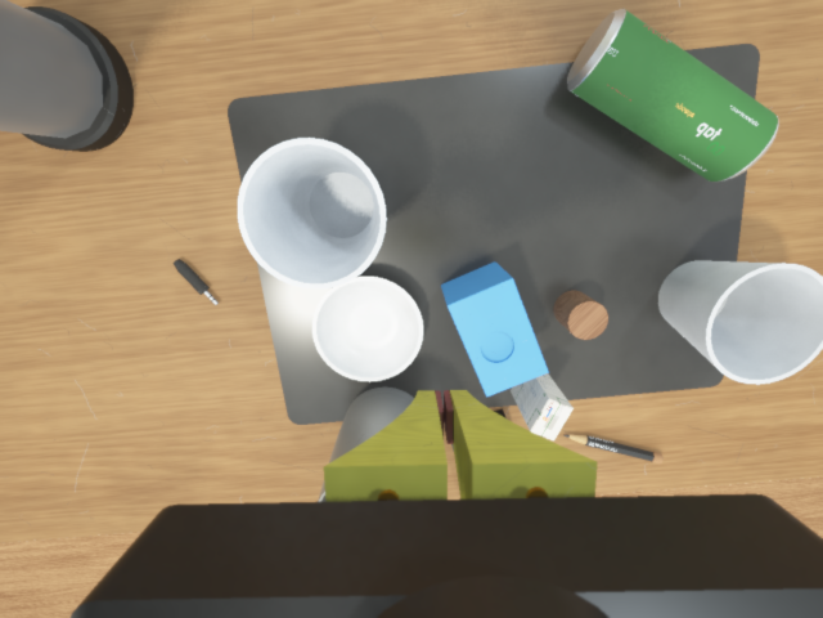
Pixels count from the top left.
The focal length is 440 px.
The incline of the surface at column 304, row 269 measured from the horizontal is 84°.
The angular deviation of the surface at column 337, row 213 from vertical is 90°.
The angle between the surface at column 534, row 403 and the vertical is 0°.
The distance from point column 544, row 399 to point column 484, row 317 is 8.0 centimetres.
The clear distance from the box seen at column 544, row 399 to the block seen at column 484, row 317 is 1.7 centimetres.
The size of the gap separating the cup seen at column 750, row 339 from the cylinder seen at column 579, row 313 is 5.1 centimetres.
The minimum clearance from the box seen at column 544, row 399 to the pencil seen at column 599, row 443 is 4.8 centimetres.
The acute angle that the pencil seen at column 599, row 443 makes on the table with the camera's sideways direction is 15°.
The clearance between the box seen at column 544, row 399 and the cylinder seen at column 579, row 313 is 4.4 centimetres.
